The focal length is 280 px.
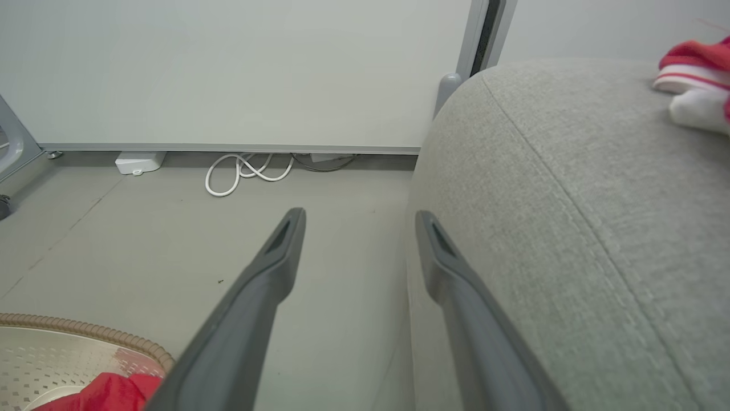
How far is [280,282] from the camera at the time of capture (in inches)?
3.22

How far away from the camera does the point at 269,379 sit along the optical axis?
1.196 feet

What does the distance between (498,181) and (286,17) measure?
1.546 feet

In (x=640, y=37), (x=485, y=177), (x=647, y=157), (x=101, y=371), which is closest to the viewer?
(x=647, y=157)

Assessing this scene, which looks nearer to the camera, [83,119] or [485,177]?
[485,177]

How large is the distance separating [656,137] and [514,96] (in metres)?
0.094

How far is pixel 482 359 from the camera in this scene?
57 mm

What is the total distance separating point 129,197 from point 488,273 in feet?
2.449

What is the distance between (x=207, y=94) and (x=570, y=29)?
683mm

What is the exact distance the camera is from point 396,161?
28.74 inches

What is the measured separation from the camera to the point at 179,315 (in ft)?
1.389

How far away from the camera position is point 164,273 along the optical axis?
0.476 meters

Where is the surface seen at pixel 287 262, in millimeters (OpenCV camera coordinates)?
(-22, 17, 82)

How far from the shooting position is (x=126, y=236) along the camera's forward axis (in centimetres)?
53.1

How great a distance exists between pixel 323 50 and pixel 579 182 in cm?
48.7

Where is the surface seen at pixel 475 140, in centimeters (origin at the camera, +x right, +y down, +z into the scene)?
(8.3, -4.7, 20.6)

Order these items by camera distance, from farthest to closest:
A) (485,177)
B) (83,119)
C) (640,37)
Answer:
(83,119) → (640,37) → (485,177)

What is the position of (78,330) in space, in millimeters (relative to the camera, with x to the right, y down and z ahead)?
(-266, 119, 249)

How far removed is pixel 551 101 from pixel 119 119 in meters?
0.775

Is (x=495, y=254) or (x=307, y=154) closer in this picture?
(x=495, y=254)

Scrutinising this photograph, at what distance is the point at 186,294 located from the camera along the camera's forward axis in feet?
1.473

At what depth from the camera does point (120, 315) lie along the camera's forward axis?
417 millimetres

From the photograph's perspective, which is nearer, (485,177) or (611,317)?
(611,317)
